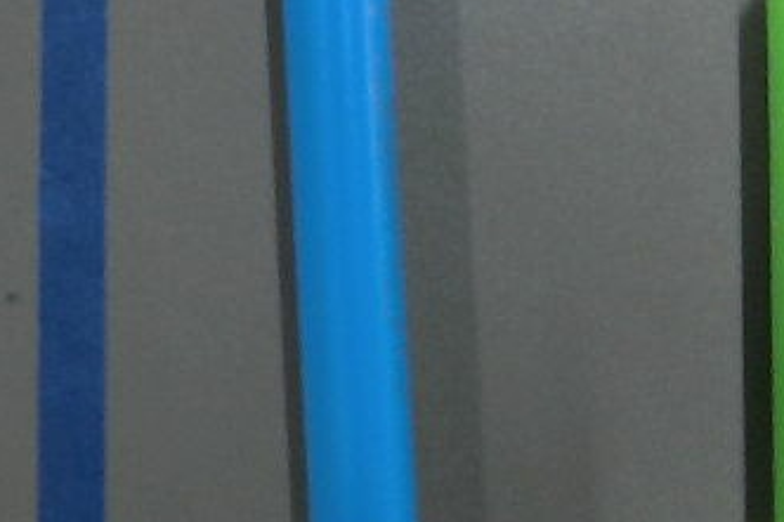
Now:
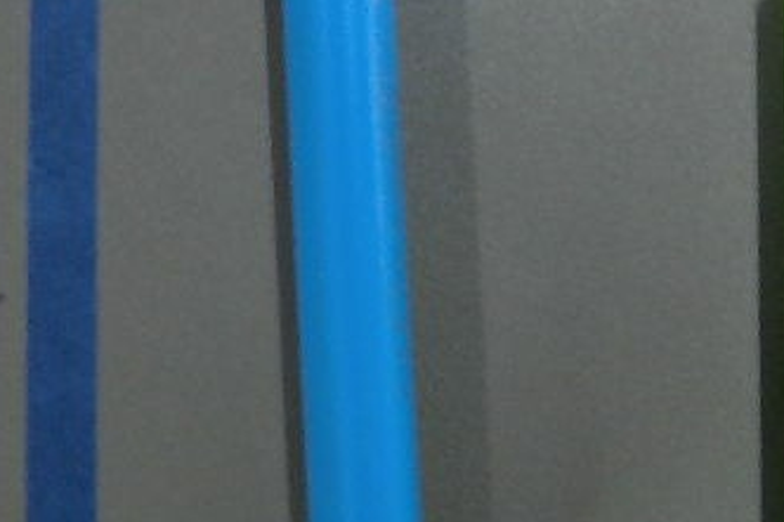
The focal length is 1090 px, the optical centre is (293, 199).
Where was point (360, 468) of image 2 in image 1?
[357, 460]
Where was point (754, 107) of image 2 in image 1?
[737, 114]
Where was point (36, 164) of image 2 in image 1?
[48, 169]
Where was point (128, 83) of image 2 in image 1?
[136, 92]
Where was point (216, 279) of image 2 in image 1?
[220, 280]
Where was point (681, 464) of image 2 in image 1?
[667, 457]
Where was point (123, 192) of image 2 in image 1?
[132, 196]
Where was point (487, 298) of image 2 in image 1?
[480, 298]
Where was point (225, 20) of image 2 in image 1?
[229, 31]
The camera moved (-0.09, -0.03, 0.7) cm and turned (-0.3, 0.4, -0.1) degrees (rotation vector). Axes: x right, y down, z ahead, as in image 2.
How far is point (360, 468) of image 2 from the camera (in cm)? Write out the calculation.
In image 1: (357, 460)
Lens distortion: small
Without the rotation = (357, 460) rotated by (0.3, -0.4, 0.1) degrees = (349, 454)
Disparity in y = 454 - 468 = -14 px
Pixels from centre = 454 - 199 = 255 px
Depth = (focal length · move down - pixels from centre · move ahead) / disparity = (1090 · (-0.03) - 255 · 0.7) / (-14) = (-32.7 - 178.5) / (-14) = -211.2 / (-14) = 15.1 cm
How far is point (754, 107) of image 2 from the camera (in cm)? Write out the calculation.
In image 1: (737, 114)
Lens distortion: small
Without the rotation = (737, 114) rotated by (0.3, -0.4, 0.1) degrees = (728, 109)
Disparity in x = 728 - 754 = -26 px
Pixels from centre = 728 - 293 = 435 px
Depth = (focal length · move right - pixels from centre · move ahead) / disparity = (1090 · (-0.09) - 435 · 0.7) / (-26) = (-98.1 - 304.5) / (-26) = -402.6 / (-26) = 15.5 cm
